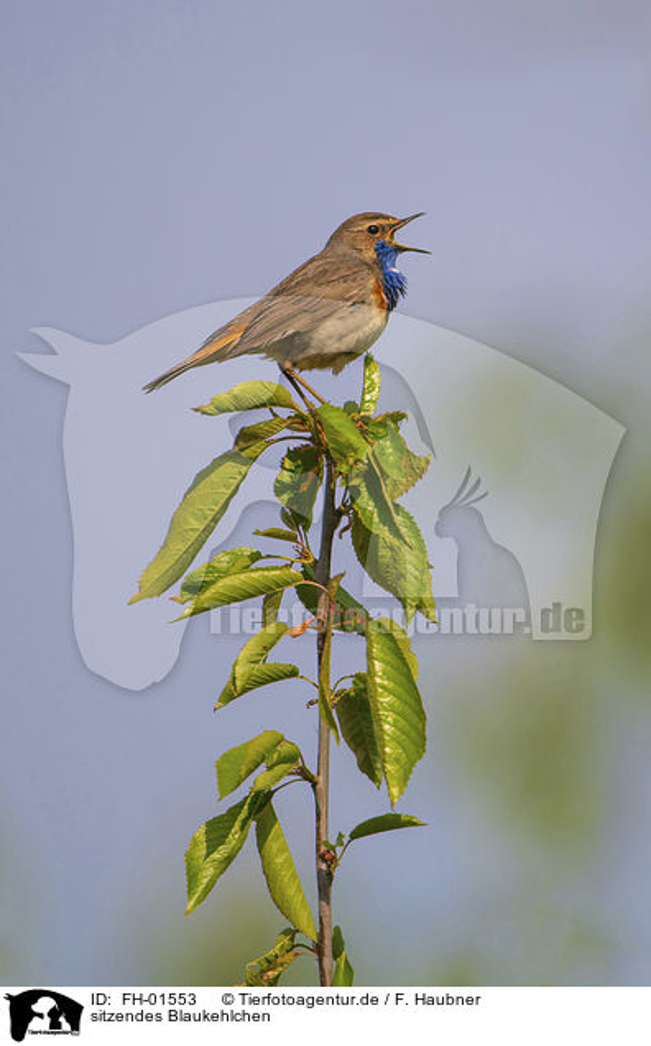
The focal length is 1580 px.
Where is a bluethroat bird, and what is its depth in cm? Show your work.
Position in the image: (319, 305)
Edge pixels: (145, 390), (421, 216)
Size in pixels = √((421 − 145)² + (390 − 216)²) = 326 px
Actual size ≈ 15.4 cm
Distance = focal length × actual size / size in pixels = 1580 × 15.4 / 326 = 74.6 cm
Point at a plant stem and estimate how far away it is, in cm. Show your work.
Position in the image: (324, 737)
Edge pixels: (324, 984), (329, 461)
Size in pixels = √((329 − 324)² + (984 − 461)²) = 523 px
Actual size ≈ 18.4 cm
Distance = focal length × actual size / size in pixels = 1580 × 18.4 / 523 = 55.6 cm
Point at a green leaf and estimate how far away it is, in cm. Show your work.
Position in the image: (395, 704)
Edge pixels: (385, 619), (398, 798)
Size in pixels = √((398 − 385)² + (798 − 619)²) = 179 px
Actual size ≈ 6.5 cm
Distance = focal length × actual size / size in pixels = 1580 × 6.5 / 179 = 57.4 cm
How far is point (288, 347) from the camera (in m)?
0.724
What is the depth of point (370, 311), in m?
0.762
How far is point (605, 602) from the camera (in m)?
0.985
